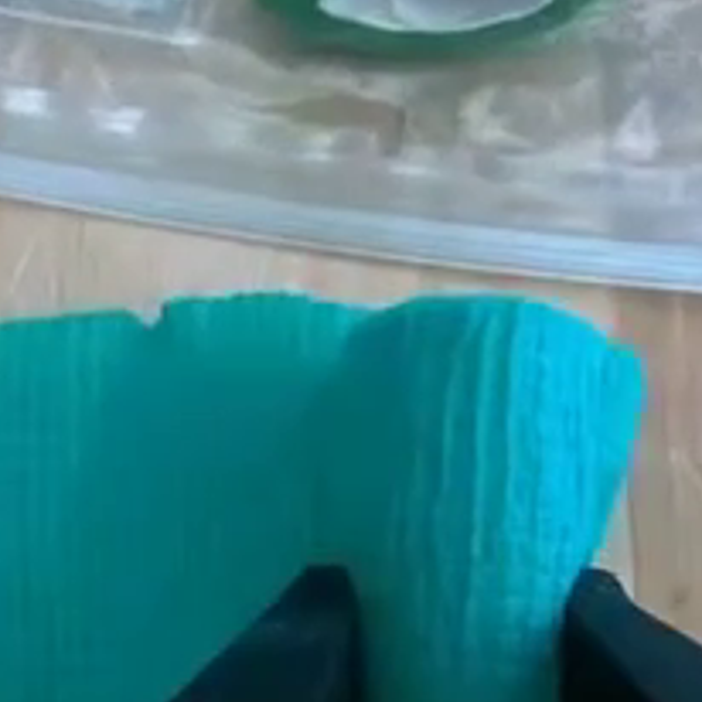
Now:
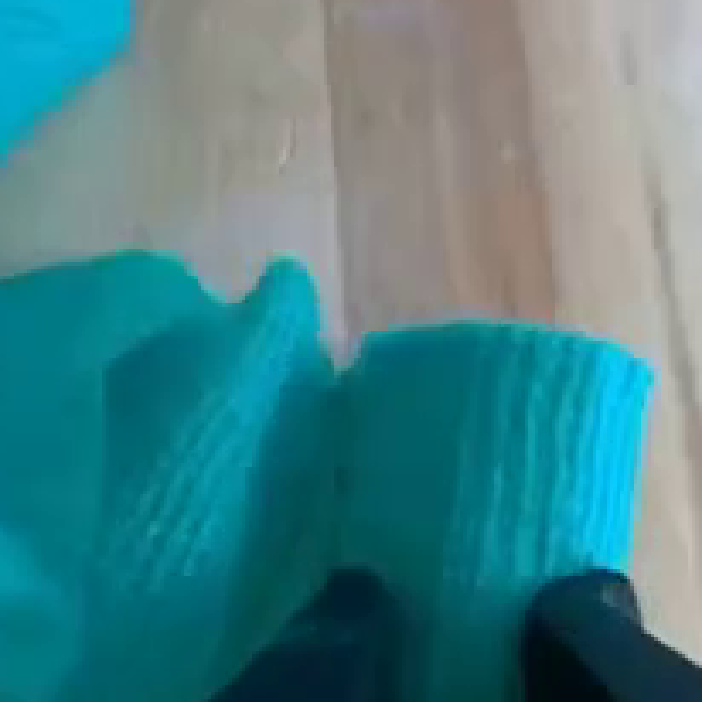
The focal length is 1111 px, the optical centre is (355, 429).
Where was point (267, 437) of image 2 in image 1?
moved
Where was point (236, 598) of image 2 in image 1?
moved
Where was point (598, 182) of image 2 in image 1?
out of view
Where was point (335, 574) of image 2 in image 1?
on the gripper
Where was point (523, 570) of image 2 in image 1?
moved
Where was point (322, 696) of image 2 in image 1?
on the gripper
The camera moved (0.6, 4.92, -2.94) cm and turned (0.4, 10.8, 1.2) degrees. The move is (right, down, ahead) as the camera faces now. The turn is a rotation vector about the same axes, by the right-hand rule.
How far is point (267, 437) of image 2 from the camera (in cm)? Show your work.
Match in image 1: it moved, so can't triangulate
Estimated depth ≈ 11.5 cm
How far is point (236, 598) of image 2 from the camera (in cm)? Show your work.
Match in image 1: it moved, so can't triangulate
Estimated depth ≈ 11.0 cm
